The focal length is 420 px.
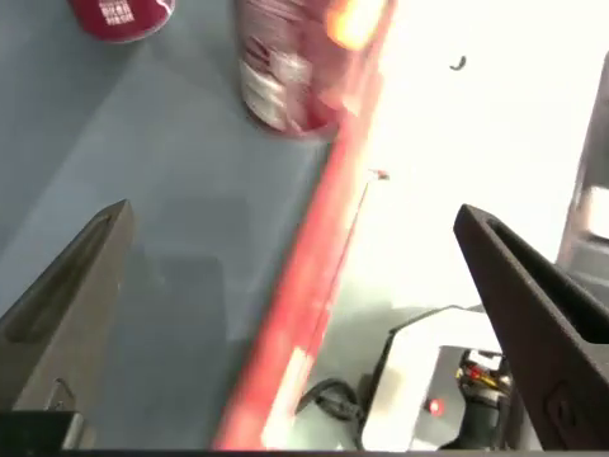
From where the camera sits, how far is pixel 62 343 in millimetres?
80

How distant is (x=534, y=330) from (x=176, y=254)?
16.3 cm

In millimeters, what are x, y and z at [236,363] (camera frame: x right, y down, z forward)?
(-32, 63, 190)

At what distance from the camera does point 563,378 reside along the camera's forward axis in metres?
0.085

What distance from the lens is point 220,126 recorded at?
24.4 cm

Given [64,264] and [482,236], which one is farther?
[482,236]

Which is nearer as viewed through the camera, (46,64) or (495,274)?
(495,274)

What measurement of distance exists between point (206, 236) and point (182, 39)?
5.66 inches

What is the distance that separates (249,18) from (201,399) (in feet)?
0.553

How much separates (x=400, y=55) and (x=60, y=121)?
0.227m

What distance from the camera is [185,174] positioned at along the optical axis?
9.03 inches

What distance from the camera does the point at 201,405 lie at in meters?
0.179

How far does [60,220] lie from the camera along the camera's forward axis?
216mm

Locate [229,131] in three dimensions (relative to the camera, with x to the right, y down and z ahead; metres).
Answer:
(-0.045, -0.057, 0.242)

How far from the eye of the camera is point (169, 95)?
0.829ft

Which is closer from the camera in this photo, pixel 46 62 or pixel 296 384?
pixel 296 384

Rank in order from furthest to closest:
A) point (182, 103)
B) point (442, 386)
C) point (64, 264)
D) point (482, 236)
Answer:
point (442, 386), point (182, 103), point (482, 236), point (64, 264)

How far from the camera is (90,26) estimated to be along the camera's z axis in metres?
0.250

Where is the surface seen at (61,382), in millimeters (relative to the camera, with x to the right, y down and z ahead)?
(-49, 31, 79)

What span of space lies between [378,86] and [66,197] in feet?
0.665

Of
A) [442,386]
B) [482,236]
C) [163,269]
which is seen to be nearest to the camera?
[482,236]

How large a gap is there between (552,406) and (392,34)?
0.254m

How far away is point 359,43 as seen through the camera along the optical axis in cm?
19.1
